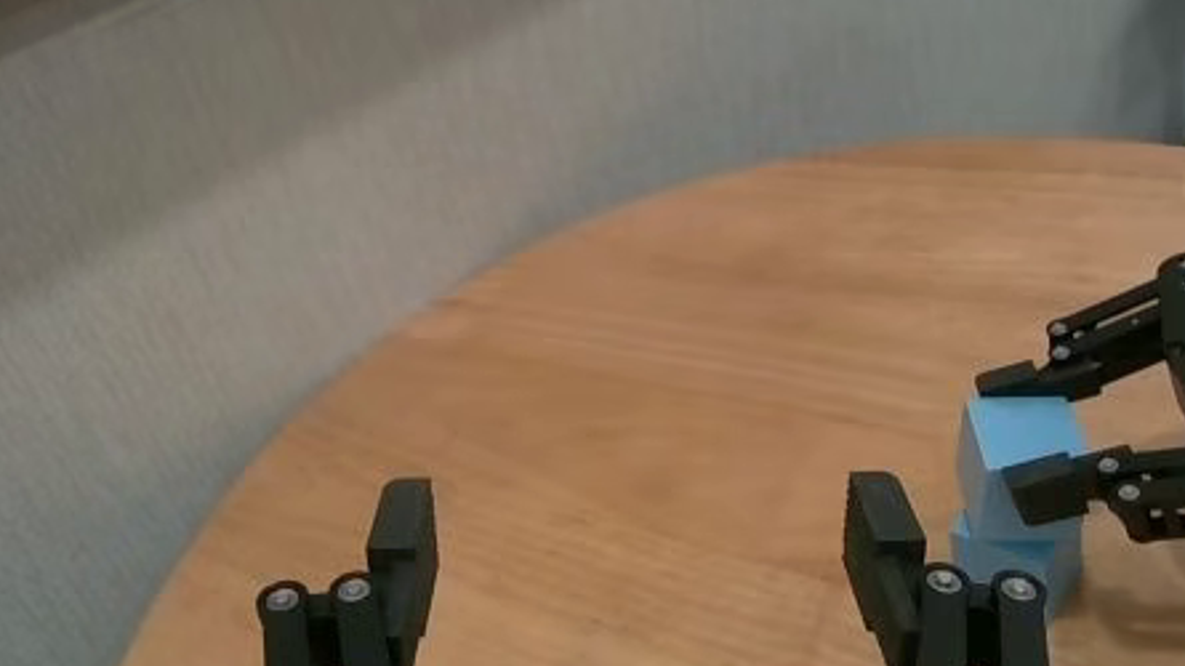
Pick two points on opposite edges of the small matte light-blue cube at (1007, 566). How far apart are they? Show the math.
True span ≈ 4.0 cm
Endpoints: (954, 555), (1076, 580)
Span in pixels = √((1076 - 954)² + (580 - 555)²) = 125 px
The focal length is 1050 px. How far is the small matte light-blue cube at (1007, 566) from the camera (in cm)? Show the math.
Distance = focal length · true span / span in pixels = 1050 · 4.0 / 125 = 33.6 cm
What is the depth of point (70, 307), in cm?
44.1
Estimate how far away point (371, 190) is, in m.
0.532
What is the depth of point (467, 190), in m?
0.574
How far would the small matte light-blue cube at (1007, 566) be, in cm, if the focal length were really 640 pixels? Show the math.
Distance = focal length · true span / span in pixels = 640 · 4.0 / 125 = 20.5 cm
